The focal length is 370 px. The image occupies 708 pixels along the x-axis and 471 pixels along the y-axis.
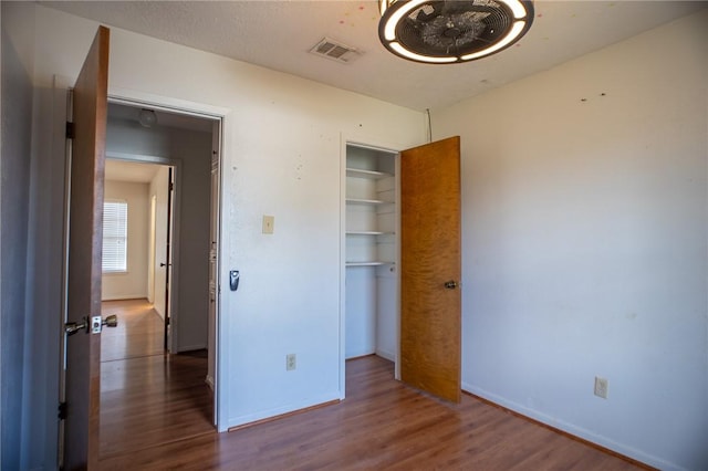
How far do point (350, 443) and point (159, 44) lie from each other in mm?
2674

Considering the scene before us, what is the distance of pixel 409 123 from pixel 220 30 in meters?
1.79

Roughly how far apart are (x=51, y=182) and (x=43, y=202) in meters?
0.11

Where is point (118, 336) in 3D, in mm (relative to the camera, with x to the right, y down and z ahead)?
(-3036, 1307, 4715)

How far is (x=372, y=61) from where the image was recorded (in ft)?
7.96

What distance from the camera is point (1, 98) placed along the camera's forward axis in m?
1.43

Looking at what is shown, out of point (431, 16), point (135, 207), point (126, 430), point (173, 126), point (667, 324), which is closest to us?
point (431, 16)

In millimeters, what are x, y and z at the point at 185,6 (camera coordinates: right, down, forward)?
(-867, -1180, 1876)

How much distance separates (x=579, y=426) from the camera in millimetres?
2297

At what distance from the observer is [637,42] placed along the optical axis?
2.11m

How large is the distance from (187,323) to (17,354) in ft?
8.11

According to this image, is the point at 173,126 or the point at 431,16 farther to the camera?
the point at 173,126

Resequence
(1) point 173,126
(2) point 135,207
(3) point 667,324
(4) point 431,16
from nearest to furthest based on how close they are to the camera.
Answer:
(4) point 431,16
(3) point 667,324
(1) point 173,126
(2) point 135,207

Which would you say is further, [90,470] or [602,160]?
[602,160]

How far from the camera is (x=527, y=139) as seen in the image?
2.64 m

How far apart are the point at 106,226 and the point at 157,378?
537 cm

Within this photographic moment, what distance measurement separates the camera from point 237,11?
6.29 ft

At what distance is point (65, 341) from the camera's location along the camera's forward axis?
6.31 feet

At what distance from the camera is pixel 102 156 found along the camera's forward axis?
135 cm

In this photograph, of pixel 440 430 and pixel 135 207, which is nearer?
pixel 440 430

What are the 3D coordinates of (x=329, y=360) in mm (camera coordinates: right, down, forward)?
(-193, 973, 2830)

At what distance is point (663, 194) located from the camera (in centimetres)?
200

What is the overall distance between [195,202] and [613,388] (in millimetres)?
4224
